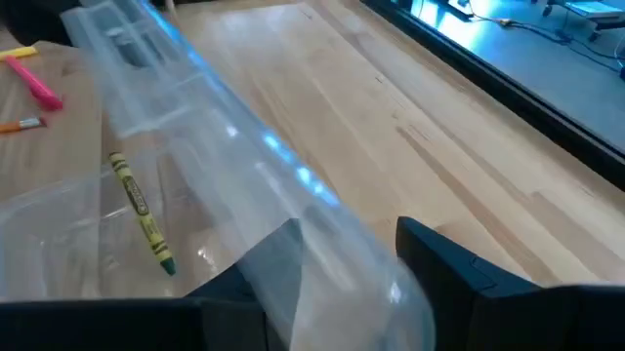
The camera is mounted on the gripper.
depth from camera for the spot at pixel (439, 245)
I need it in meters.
0.081 m
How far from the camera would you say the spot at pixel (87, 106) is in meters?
0.327 m
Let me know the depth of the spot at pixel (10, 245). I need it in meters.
0.218 m
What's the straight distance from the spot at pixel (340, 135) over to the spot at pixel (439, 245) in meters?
0.239 m
